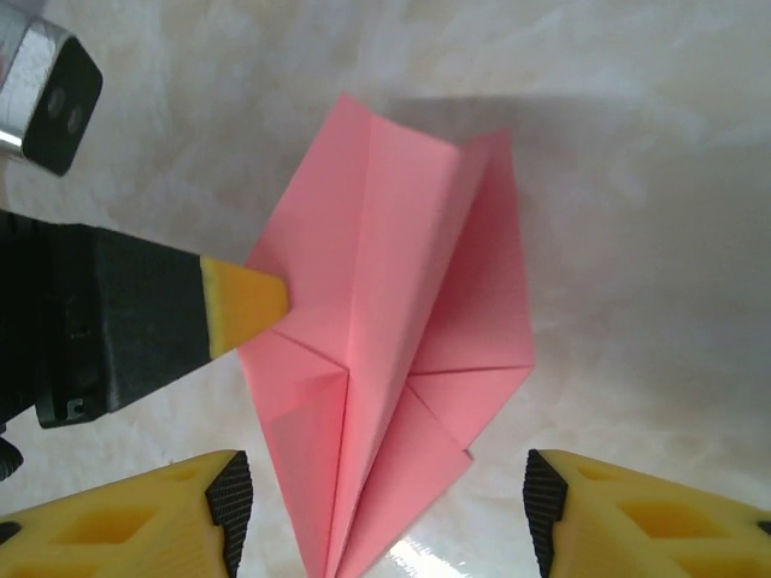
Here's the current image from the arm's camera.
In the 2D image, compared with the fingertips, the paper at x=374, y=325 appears higher.
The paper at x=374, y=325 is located 88 millimeters from the end effector's fingertips.
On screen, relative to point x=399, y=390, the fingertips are lower.
